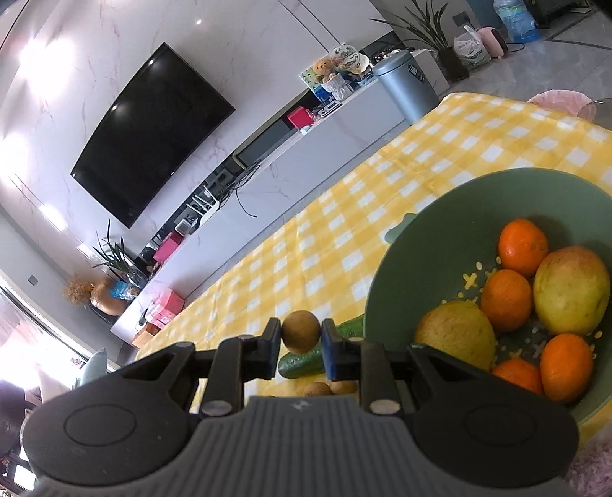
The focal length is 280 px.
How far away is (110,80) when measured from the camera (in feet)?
4.429

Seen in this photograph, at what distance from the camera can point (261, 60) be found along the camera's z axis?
1.466 metres

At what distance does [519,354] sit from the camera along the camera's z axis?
0.517ft

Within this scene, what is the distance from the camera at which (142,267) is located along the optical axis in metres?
2.187

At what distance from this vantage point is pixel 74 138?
1.516 meters

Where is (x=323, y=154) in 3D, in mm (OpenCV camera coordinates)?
(130, -598, 1598)

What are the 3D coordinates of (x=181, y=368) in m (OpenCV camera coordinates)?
(-0.034, 0.032, 0.073)

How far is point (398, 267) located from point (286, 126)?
5.786 ft

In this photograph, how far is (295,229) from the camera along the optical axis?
21.46 inches

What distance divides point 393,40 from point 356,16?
29.5 cm

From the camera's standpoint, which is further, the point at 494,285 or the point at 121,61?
the point at 121,61

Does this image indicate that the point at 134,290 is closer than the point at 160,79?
No

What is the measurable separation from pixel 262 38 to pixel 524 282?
1.878 m

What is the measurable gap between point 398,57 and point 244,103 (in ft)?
3.197

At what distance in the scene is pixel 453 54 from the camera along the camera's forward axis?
128.0 centimetres

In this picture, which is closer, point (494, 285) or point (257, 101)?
point (494, 285)

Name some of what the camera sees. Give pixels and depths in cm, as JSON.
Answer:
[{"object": "small brown round fruit", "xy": [301, 331], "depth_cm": 12.7}, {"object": "green bowl", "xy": [386, 298], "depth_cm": 20.2}]

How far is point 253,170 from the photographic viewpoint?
5.844 ft
